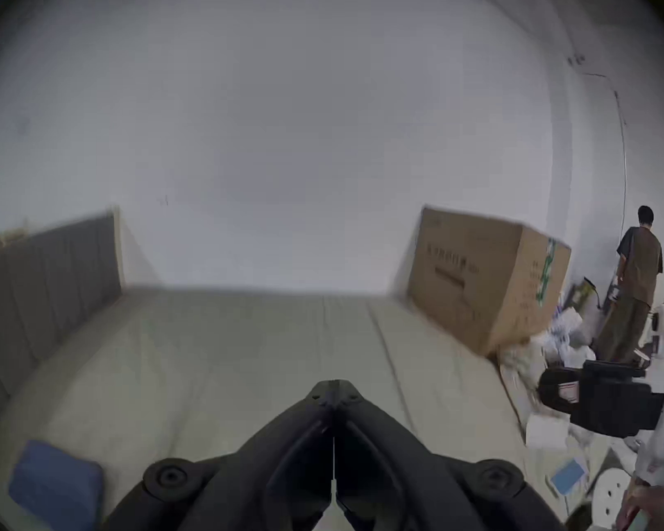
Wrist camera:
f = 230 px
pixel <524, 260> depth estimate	0.621 metres
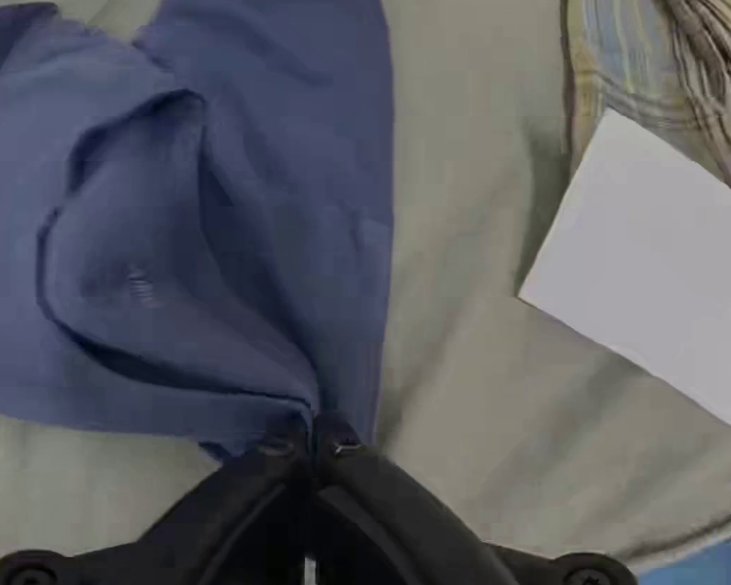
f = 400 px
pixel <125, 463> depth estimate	0.140 metres
